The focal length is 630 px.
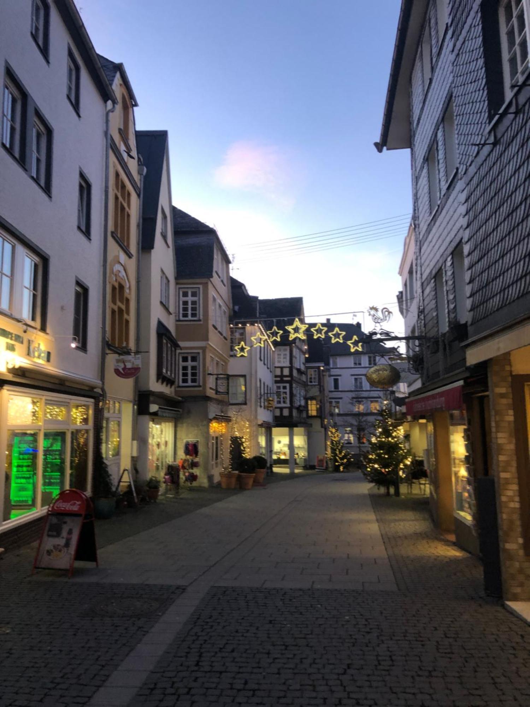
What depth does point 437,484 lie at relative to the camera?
13.0 metres

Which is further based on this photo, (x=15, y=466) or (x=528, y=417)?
(x=15, y=466)

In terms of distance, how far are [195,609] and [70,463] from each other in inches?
311

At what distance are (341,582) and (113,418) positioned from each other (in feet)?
37.0

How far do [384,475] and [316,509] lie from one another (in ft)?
15.6

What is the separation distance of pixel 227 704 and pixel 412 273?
69.8 feet

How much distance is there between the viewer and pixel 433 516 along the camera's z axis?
1438 cm

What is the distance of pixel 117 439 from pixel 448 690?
15389 mm

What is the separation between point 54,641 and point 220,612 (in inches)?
70.9

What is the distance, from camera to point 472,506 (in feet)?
31.4

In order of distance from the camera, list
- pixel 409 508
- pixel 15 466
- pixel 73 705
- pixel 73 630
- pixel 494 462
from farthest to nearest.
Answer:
pixel 409 508 > pixel 15 466 > pixel 494 462 > pixel 73 630 > pixel 73 705

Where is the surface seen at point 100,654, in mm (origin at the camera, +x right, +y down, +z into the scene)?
(-1459, 2659, 5590)

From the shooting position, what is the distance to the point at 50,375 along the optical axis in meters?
12.2

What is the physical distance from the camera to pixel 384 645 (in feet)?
19.0

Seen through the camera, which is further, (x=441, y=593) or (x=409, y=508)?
(x=409, y=508)

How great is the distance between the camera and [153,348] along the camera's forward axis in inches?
866

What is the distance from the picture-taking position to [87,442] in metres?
15.3

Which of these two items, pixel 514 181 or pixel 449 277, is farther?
pixel 449 277

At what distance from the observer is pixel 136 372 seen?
16.5 metres

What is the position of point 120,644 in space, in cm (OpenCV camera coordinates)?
(-134, 269, 584)

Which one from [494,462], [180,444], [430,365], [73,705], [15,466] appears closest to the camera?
[73,705]

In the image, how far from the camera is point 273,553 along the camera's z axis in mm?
10578

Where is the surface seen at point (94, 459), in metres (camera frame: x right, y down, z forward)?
(-4.24, 2.63, 15.73)
